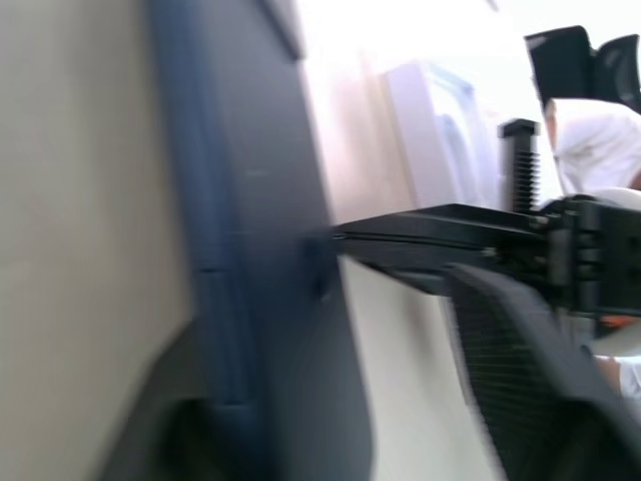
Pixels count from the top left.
The segment joining the surface at (x=332, y=364) and the surface at (x=220, y=429) has a length of 6.2 cm.
The segment joining the surface at (x=238, y=431) and the surface at (x=200, y=229) has a length of 3.3 cm.
The segment joining the surface at (x=486, y=336) and the surface at (x=172, y=92) has a length of 7.3 cm.
Of the surface at (x=220, y=429) and the surface at (x=407, y=162), the one nearer the lens is the surface at (x=220, y=429).
Of the surface at (x=172, y=92) and the surface at (x=332, y=364), the shallower in depth is the surface at (x=172, y=92).
